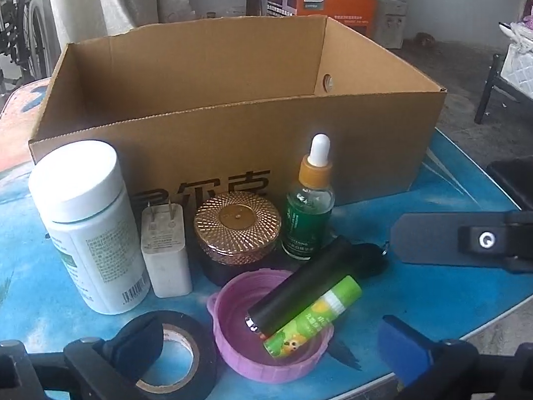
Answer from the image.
From the camera's view, is it untrue that the white pill bottle seen at (88, 228) is not to the left of the gold-lidded jar?
=> yes
If a scanner moves across this frame left to right, which of the white pill bottle seen at (88, 228) or the black tape roll gets scanned earlier?
=> the white pill bottle
To start with the leftmost of the two items in the image, which should the arm pick up, the green dropper bottle seen at (309, 213) or the white charger plug?
=> the white charger plug
Suppose someone rolled the green dropper bottle seen at (309, 213) directly at the white charger plug. Would it head toward the right or left of the photo?
=> left
